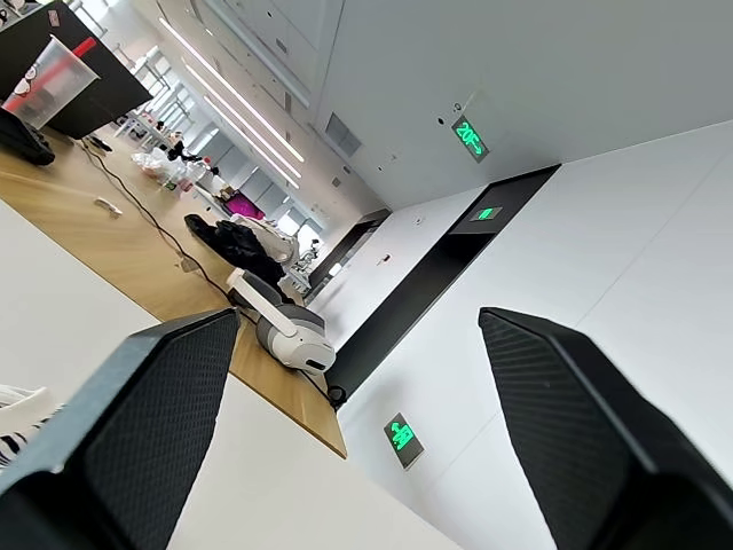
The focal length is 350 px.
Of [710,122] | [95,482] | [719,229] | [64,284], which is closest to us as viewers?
[95,482]

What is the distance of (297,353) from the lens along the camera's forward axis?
0.608 metres

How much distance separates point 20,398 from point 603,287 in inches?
62.38

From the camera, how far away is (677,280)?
112.1 centimetres

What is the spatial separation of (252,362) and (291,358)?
80 mm

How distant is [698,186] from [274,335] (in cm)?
166.2

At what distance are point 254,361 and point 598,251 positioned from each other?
1506 mm

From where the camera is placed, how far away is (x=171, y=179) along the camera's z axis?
1352 millimetres

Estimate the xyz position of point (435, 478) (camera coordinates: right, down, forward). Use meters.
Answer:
(0.264, 0.660, 1.265)

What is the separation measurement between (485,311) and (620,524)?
56mm

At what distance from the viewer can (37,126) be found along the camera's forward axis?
2.000 feet

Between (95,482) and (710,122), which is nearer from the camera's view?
(95,482)

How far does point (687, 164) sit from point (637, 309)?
2.562ft

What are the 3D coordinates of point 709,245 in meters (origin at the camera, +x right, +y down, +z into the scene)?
(1.123, -0.165, 1.116)

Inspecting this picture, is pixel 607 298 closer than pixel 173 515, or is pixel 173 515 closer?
pixel 173 515

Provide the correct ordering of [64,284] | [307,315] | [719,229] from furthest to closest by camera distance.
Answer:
[719,229]
[307,315]
[64,284]

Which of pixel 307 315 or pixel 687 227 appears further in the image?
pixel 687 227

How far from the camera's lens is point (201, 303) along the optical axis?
23.62 inches

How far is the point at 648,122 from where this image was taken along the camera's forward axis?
165.8cm

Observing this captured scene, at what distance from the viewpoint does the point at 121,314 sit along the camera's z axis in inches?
14.67

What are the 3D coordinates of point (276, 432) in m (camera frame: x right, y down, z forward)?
(-0.103, 0.161, 0.414)

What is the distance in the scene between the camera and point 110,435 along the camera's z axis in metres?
0.054

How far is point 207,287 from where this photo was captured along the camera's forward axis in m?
0.705
